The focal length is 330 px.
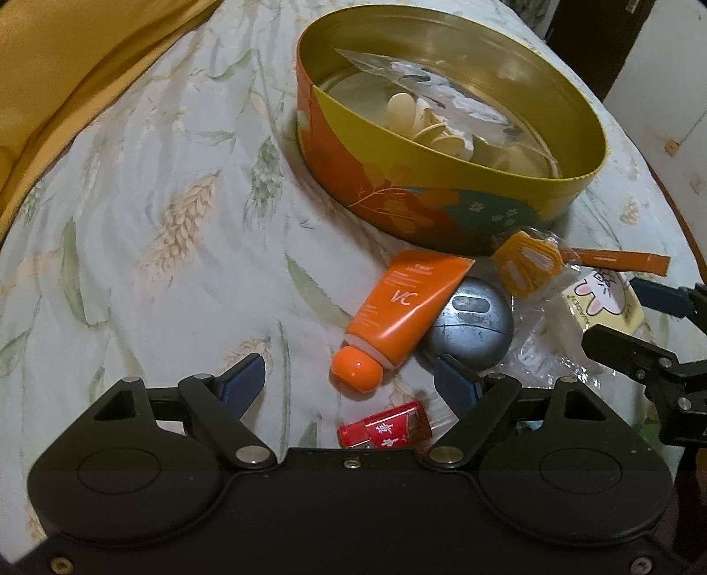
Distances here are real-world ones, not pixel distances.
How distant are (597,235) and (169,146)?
410 mm

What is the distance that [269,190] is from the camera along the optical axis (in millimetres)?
236

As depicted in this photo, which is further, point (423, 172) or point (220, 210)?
point (220, 210)

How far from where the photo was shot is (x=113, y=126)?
0.825 feet

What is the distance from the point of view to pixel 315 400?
0.589ft

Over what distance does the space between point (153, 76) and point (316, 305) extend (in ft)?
1.171

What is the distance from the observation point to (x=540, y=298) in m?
0.191

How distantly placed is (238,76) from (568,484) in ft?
1.305

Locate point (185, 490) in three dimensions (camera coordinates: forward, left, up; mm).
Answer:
(44, 30, -38)

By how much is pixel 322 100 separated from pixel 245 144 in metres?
0.099

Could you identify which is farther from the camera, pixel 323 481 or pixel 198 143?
pixel 198 143

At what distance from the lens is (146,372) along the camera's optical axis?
0.534 feet

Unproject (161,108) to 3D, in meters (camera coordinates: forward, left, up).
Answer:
(0.266, 0.196, 0.174)

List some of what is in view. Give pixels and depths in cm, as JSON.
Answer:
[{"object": "red packet", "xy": [384, 429], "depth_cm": 16.7}, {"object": "grey round case", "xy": [470, 330], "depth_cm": 18.8}, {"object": "orange tube", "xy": [407, 304], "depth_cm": 18.4}]

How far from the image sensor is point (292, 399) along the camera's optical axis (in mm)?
177

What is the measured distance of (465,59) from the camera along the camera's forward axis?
32.5 centimetres

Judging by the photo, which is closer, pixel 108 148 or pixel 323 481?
pixel 323 481

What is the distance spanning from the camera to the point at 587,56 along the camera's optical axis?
159.9cm
